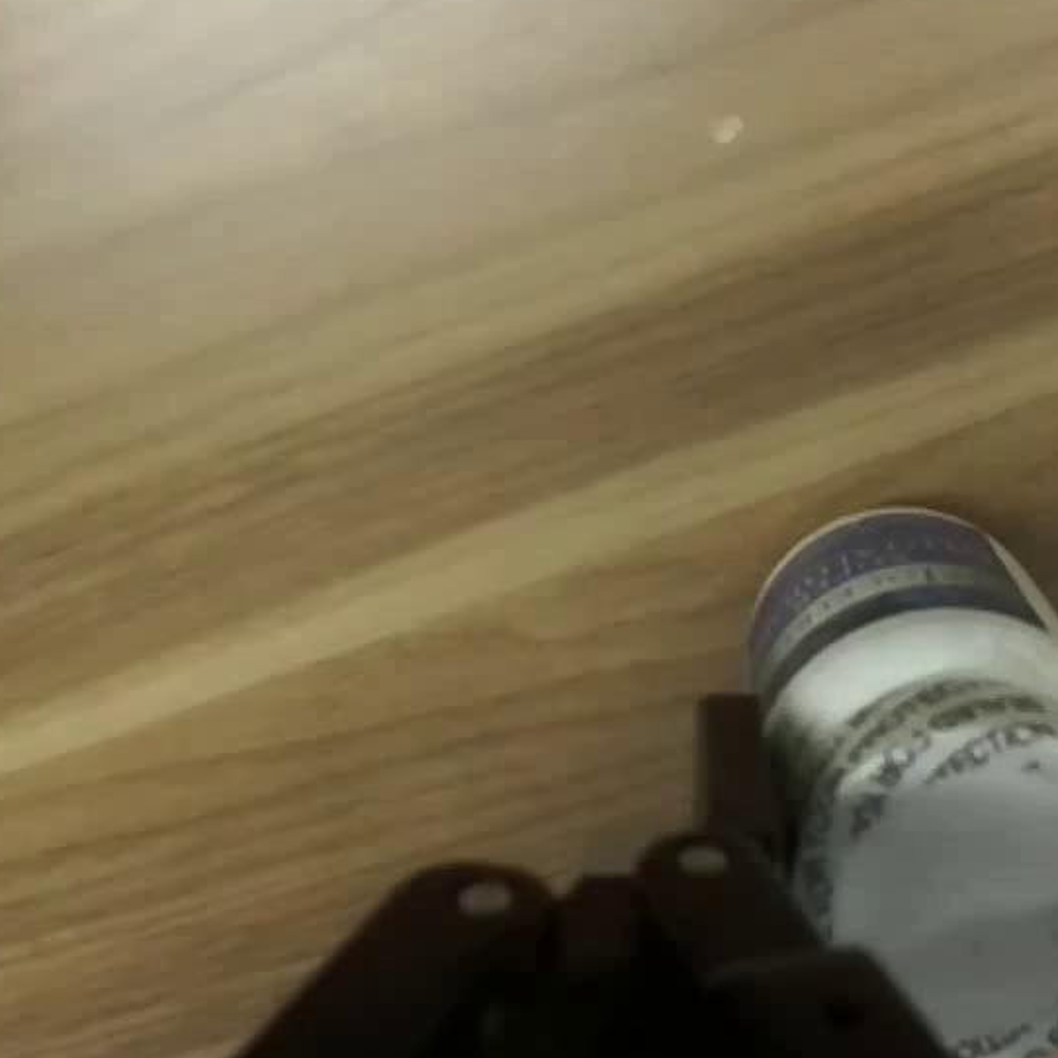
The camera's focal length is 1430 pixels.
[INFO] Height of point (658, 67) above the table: 0 mm.
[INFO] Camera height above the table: 222 mm.
